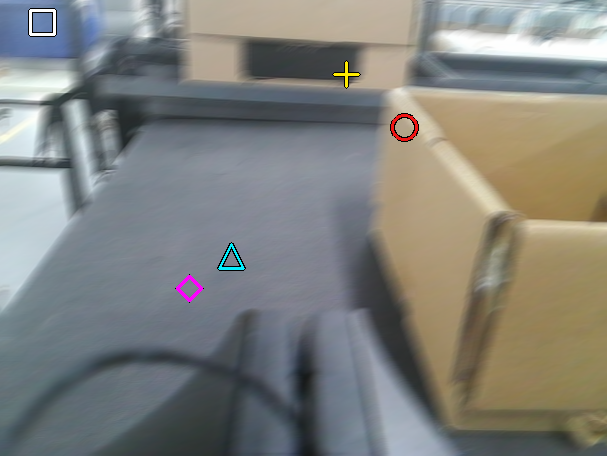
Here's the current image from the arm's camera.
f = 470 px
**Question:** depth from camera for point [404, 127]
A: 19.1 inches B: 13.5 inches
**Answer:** A

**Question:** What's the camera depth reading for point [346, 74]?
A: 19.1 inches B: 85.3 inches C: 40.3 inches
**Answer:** C

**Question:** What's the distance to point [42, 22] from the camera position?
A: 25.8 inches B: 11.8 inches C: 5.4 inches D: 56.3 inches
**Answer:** D

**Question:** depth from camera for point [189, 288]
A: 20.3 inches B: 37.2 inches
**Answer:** A

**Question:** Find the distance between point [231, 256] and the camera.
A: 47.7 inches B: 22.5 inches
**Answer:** B

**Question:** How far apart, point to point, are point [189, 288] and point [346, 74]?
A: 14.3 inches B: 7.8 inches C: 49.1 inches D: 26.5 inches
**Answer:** D

